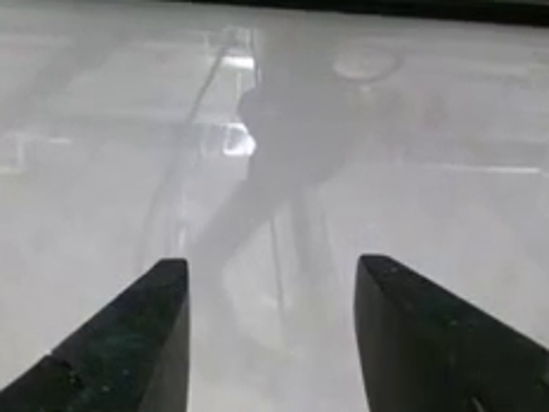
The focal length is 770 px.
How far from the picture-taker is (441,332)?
83 mm

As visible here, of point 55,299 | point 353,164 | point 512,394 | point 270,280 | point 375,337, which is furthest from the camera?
point 353,164

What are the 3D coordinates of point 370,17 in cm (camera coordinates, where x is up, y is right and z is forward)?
(13.6, 6.7, 55.3)

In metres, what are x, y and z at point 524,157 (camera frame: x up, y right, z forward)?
(0.024, 0.119, 0.385)

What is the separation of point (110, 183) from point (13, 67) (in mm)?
137

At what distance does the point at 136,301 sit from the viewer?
0.09 m

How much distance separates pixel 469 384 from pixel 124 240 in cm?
22.8

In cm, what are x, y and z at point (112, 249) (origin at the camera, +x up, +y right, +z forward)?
(-1.6, -6.1, 28.2)

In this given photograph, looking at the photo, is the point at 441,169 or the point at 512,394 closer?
the point at 512,394

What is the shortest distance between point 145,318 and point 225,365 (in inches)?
6.34

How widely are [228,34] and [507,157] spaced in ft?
0.65

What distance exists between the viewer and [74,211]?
30.0 cm

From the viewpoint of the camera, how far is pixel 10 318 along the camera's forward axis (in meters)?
0.24

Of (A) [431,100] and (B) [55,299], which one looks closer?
(B) [55,299]

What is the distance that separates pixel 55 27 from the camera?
474 mm

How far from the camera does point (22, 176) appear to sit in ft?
1.04

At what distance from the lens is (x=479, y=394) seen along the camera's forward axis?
7.2cm

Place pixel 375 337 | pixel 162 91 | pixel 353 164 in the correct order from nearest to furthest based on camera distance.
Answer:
1. pixel 375 337
2. pixel 353 164
3. pixel 162 91

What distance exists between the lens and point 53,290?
0.850 ft

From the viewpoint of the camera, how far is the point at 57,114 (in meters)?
0.37

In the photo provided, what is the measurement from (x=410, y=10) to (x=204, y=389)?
40.1cm

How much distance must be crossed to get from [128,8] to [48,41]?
8.5 centimetres

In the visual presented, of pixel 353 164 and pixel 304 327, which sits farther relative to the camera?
pixel 353 164
